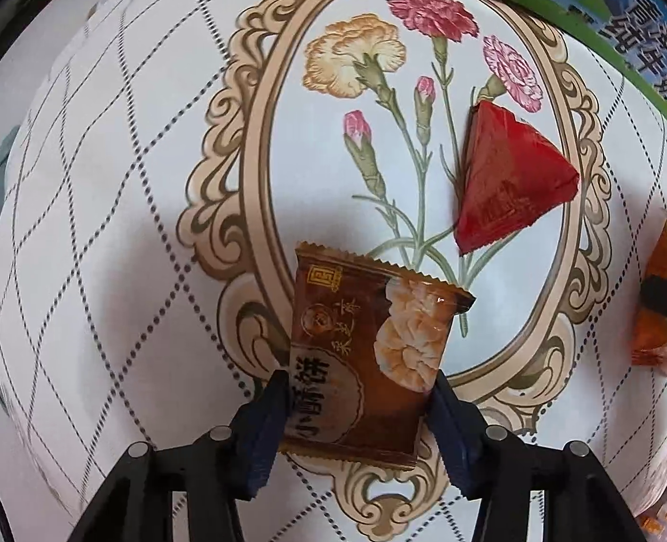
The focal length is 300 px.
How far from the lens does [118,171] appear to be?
11.7cm

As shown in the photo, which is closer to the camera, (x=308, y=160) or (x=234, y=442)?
(x=234, y=442)

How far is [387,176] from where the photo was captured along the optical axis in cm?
11.3

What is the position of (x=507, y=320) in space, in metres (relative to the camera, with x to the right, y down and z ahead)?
(0.074, 0.020, 0.112)

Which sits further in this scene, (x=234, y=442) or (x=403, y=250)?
(x=403, y=250)

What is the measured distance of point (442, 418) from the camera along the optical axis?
0.081 m

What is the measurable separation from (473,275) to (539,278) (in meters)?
0.036

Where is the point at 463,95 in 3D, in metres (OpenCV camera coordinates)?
(0.058, -0.084, 0.113)

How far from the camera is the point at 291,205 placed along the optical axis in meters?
0.114

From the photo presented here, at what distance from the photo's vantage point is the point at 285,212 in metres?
0.114

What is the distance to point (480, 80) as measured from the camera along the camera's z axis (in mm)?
113

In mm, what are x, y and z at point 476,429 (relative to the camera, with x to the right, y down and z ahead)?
(40, 44, 68)

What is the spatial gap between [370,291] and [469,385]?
6.5 centimetres

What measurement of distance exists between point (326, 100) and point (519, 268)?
110mm

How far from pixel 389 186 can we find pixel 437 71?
68mm

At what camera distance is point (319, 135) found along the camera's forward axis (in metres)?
0.114

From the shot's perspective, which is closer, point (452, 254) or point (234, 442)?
point (234, 442)

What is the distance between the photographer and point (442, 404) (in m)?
0.084

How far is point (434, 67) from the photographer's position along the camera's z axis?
11.3 cm

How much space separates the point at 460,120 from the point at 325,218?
0.075 metres

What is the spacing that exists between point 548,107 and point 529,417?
0.535 ft
